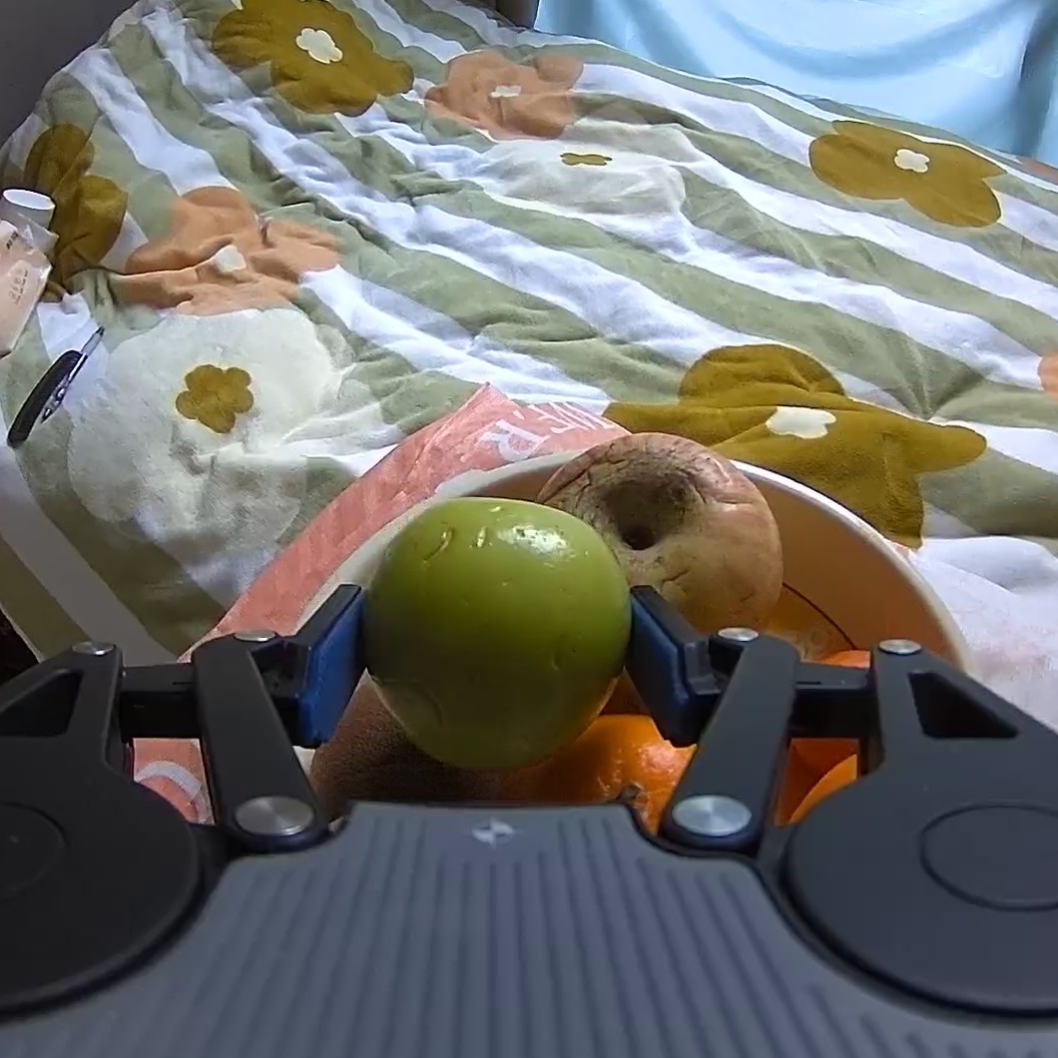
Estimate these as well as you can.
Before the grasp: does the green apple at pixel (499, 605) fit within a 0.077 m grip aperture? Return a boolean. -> true
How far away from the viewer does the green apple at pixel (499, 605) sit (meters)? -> approx. 0.117 m
